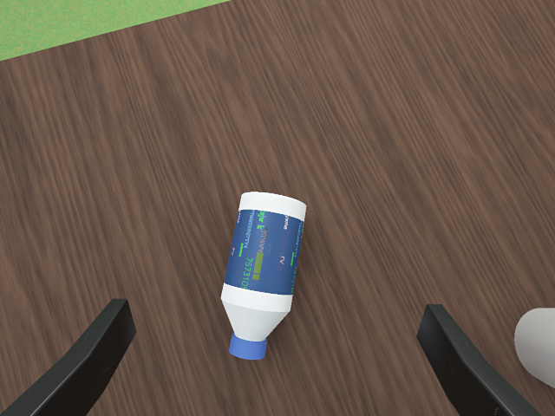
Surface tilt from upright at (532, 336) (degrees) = 7
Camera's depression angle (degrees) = 78
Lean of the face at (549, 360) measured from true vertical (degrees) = 5
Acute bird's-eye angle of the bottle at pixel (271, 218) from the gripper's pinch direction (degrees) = 81
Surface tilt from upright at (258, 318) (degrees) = 56
